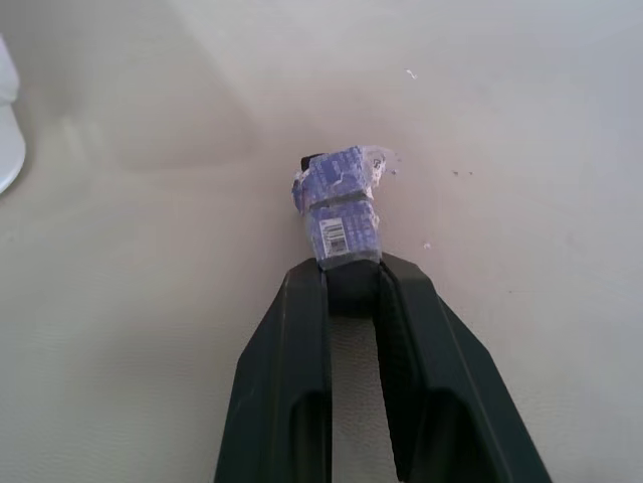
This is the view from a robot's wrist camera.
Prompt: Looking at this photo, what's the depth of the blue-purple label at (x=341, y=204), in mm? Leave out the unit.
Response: 92

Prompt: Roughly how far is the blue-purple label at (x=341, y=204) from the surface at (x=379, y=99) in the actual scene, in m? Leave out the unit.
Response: 0.060

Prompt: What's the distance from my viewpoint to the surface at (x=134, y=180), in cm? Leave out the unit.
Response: 11.6

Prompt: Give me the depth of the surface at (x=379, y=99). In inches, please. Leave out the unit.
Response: 5.3

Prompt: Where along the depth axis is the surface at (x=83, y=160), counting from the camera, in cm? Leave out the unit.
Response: 11.9

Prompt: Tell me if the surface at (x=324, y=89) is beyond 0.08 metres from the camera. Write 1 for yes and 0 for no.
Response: 1

